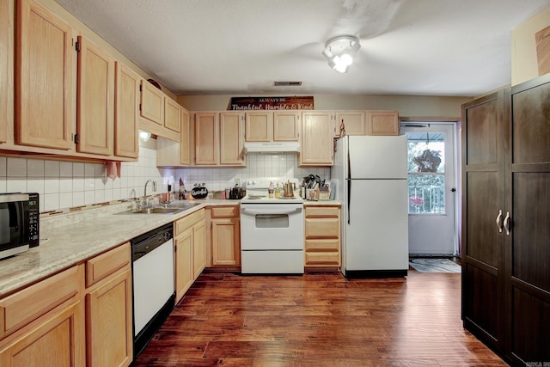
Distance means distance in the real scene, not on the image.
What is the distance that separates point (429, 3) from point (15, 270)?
2.77 meters

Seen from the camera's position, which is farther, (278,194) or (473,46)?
(278,194)

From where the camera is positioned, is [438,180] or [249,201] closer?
[249,201]

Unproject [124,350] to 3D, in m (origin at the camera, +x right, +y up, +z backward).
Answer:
(-0.92, -1.01, -1.48)

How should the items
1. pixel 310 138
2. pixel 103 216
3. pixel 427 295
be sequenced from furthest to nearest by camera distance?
pixel 310 138 > pixel 427 295 > pixel 103 216

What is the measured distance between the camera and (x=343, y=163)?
3.04m

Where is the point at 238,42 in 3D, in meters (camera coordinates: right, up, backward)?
(-0.34, 1.30, -2.26)

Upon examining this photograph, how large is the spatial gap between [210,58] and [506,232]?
2.90 m

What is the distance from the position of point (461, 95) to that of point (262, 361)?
4.37 metres

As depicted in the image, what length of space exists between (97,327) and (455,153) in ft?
15.5

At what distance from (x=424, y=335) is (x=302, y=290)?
3.84ft

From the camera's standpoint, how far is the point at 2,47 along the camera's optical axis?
1.09m

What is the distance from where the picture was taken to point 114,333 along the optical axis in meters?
1.39

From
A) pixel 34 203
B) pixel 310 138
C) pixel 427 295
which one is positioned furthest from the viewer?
pixel 310 138

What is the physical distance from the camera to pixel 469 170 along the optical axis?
1.91 meters

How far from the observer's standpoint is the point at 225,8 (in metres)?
1.80

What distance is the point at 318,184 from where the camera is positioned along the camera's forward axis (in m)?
3.50

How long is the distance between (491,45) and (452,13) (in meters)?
0.84

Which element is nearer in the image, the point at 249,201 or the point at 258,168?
the point at 249,201

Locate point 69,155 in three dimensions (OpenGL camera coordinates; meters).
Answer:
(-1.26, 0.17, -1.49)

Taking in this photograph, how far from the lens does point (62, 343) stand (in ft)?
3.46

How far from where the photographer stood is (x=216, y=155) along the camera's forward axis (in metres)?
3.46

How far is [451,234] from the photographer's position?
388cm
